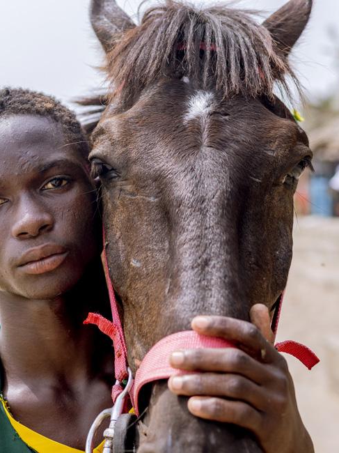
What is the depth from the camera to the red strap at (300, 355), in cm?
138.9
